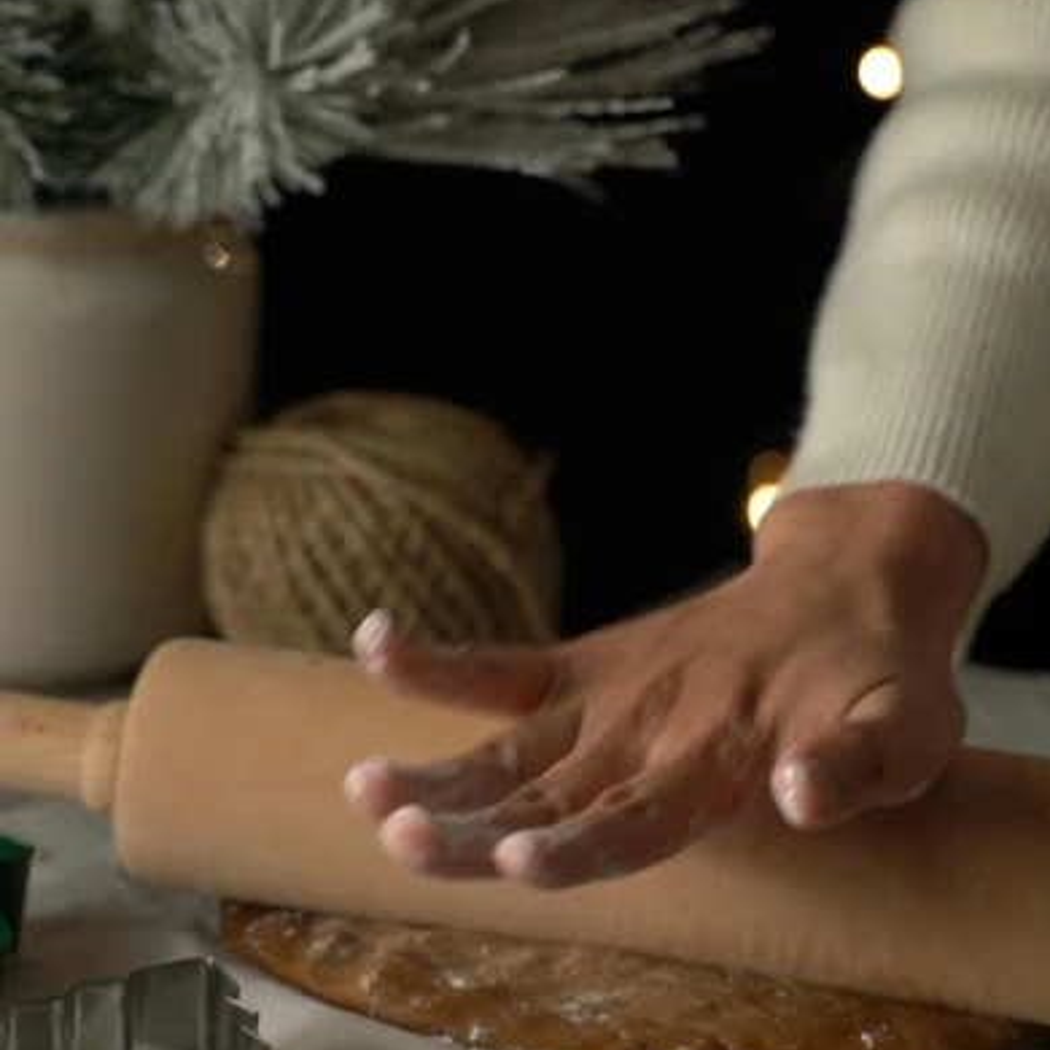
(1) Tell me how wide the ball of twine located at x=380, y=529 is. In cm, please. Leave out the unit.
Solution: 10.1
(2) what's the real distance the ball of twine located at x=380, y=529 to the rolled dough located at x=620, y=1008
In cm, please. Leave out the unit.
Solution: 25.5
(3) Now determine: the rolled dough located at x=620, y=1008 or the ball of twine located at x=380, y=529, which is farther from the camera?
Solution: ball of twine
